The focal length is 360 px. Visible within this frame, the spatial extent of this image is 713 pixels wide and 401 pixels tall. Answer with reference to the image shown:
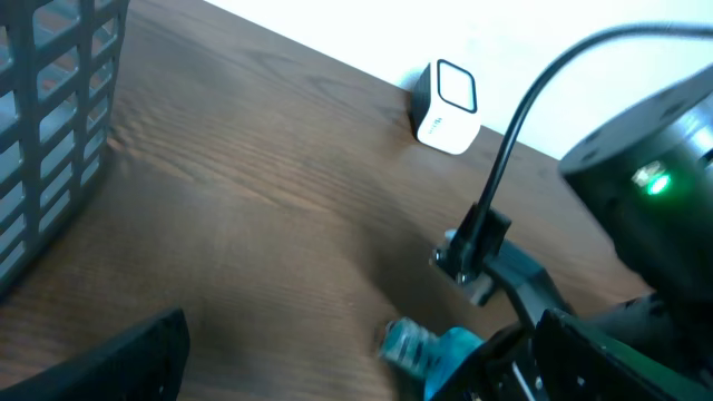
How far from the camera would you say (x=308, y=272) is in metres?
0.295

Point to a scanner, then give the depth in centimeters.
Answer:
(448,106), 48.5 centimeters

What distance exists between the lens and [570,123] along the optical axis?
66.2 cm

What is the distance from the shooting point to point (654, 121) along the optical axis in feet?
0.410

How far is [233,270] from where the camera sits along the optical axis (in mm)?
267

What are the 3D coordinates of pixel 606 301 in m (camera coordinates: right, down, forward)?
(0.326, 0.132, 0.471)

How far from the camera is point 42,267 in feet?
0.700

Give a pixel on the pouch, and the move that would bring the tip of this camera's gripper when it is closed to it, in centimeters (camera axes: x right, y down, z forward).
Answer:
[429, 348], offset (5.3, 7.6, 17.3)

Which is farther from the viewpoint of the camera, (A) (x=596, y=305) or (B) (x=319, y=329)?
(A) (x=596, y=305)

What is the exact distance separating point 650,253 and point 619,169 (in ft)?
0.098

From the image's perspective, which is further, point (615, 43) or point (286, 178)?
point (615, 43)

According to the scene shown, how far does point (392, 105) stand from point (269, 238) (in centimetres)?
33.6

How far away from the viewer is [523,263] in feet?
0.641

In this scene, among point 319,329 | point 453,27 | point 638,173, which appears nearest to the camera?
point 638,173

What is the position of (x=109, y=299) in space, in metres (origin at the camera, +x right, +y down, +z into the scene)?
(-0.152, 0.060, 0.219)

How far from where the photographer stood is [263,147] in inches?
14.43

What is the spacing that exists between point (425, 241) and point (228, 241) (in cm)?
20.0

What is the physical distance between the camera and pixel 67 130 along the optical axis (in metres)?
0.165

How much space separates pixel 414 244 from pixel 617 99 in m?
0.524
